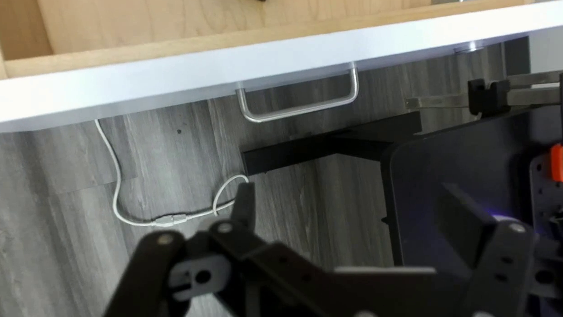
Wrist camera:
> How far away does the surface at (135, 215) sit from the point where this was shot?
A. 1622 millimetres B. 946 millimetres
B
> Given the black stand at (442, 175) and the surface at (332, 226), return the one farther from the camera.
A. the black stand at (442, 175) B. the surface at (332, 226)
B
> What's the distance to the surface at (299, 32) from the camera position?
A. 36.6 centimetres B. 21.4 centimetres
B
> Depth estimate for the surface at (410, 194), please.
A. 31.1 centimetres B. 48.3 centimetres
A
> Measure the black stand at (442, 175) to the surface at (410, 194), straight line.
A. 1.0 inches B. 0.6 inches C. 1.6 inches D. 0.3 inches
C
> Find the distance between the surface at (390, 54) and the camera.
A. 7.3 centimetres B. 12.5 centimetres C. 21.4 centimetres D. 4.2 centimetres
C
